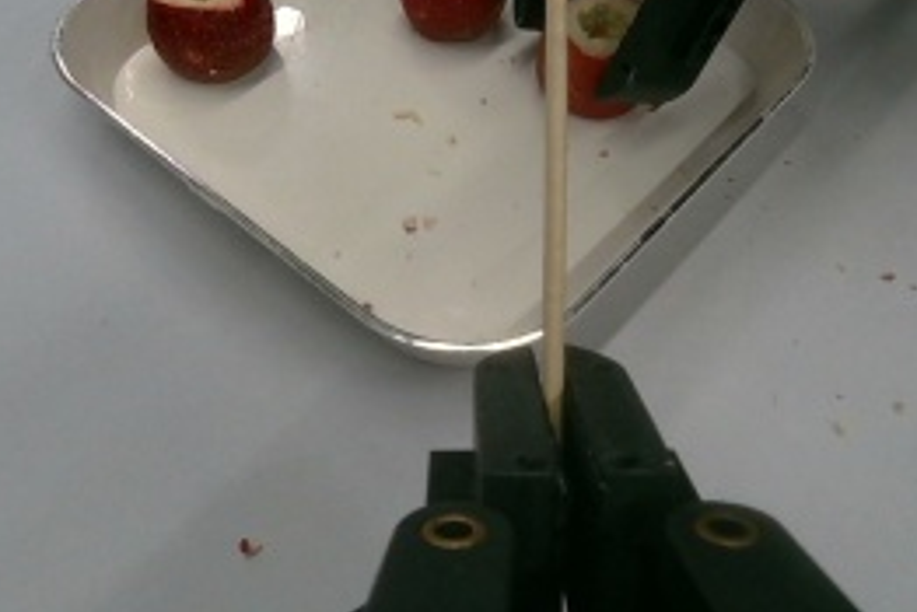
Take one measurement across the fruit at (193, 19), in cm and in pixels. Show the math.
Real size ≈ 2.9 cm
Edge pixels: (148, 19), (271, 19)
Apparent size = 271 − 148 = 123 px
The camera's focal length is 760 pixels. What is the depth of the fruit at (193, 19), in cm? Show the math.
Distance from the camera = focal length × real size ÷ apparent size = 760 × 2.9 ÷ 123 = 17.9 cm
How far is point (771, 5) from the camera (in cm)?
20.1
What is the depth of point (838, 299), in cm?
17.4
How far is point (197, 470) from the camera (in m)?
0.145
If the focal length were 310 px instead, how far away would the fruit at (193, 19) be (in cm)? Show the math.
Distance from the camera = focal length × real size ÷ apparent size = 310 × 2.9 ÷ 123 = 7.3 cm
